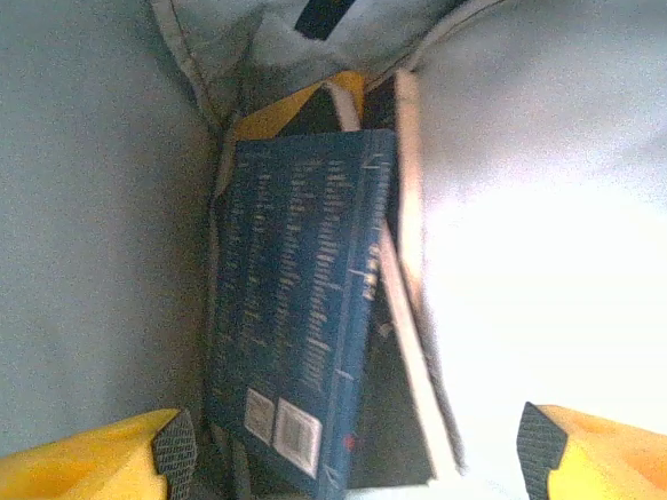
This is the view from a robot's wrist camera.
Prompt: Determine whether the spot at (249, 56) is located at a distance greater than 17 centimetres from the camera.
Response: yes

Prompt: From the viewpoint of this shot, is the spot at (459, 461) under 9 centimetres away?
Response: no

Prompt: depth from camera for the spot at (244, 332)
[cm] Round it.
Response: 28 centimetres.

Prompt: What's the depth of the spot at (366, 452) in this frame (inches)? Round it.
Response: Roughly 8 inches.

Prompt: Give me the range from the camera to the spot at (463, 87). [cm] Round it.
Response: Somewhere near 23 centimetres.

